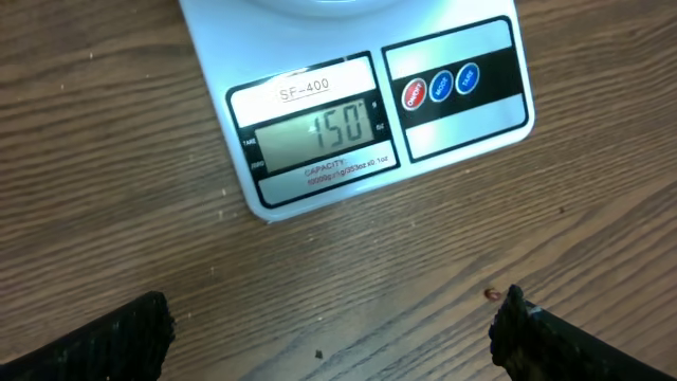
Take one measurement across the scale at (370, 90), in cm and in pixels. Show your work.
Actual span ≈ 15.1 cm
Opposite edges: (217, 114), (516, 17)
Span in pixels = √((516 - 217)² + (114 - 17)²) = 314 px
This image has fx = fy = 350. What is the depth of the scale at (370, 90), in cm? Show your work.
Distance from the camera = focal length × actual span / span in pixels = 350 × 15.1 / 314 = 16.8 cm
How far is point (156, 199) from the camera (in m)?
0.163
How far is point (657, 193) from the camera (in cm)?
20.6
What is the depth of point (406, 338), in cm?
18.3
